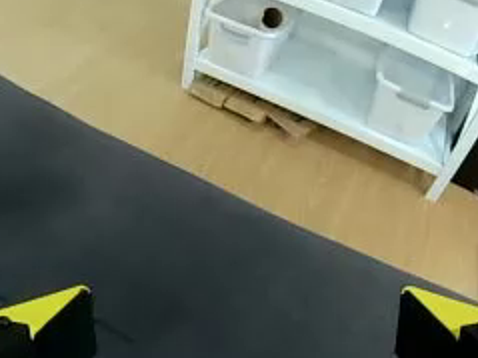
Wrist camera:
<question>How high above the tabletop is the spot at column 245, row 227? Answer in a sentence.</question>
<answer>The spot at column 245, row 227 is 0.000 m above the tabletop.</answer>
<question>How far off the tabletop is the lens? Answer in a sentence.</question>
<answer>The lens's height over the tabletop is 0.318 m.</answer>
